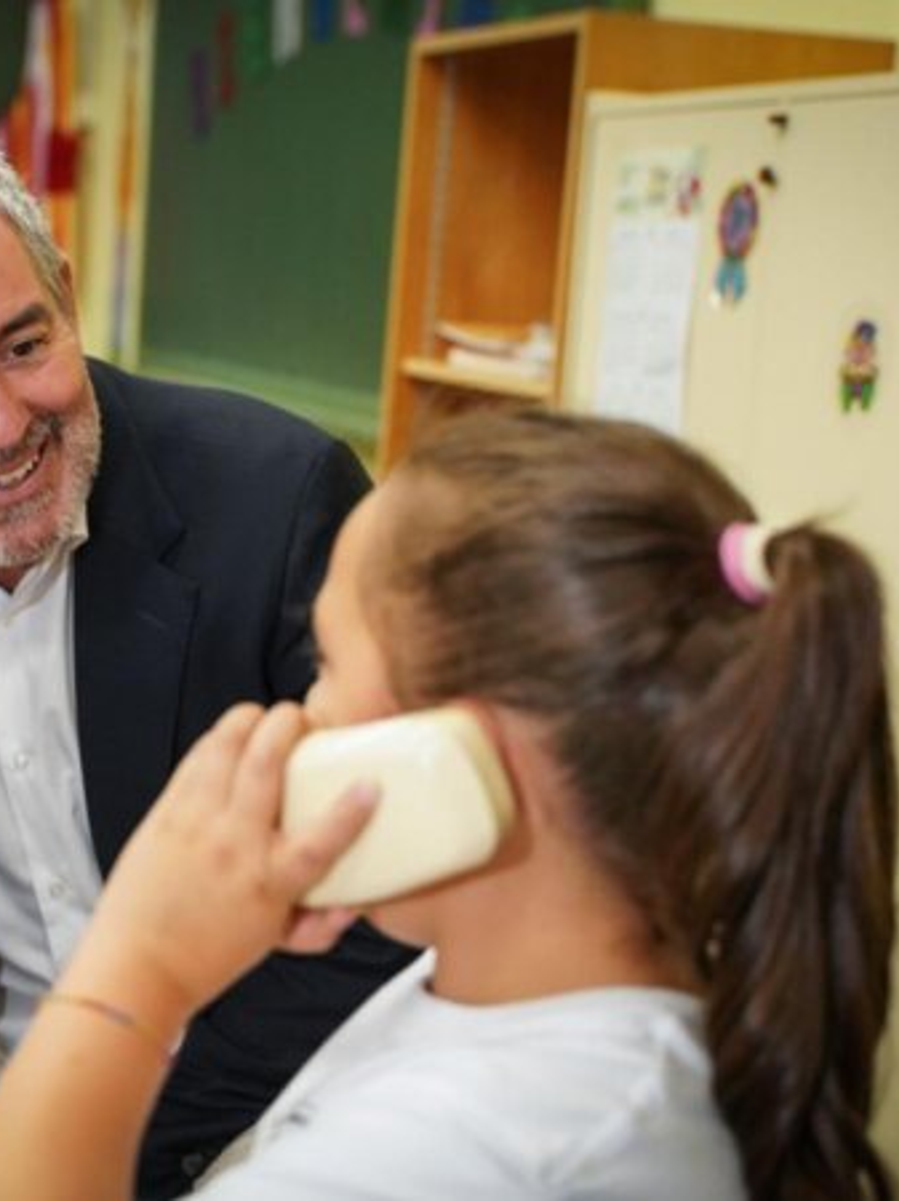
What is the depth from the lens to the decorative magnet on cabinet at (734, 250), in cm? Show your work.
Opposite edges: (745, 181), (724, 303)
Actual size across the view ~ 17.2 cm
Apparent size = sqrt((745 - 724)**2 + (303 - 181)**2) = 124 px
Focal length ~ 2110 px
Distance = focal length * actual size / apparent size = 2110 * 17.2 / 124 = 292.7 cm
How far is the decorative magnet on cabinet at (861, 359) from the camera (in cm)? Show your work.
Opposite edges: (858, 319), (858, 411)
Actual size across the view ~ 11.6 cm
Apparent size = 411 - 319 = 92 px
Distance = focal length * actual size / apparent size = 2110 * 11.6 / 92 = 266.0 cm
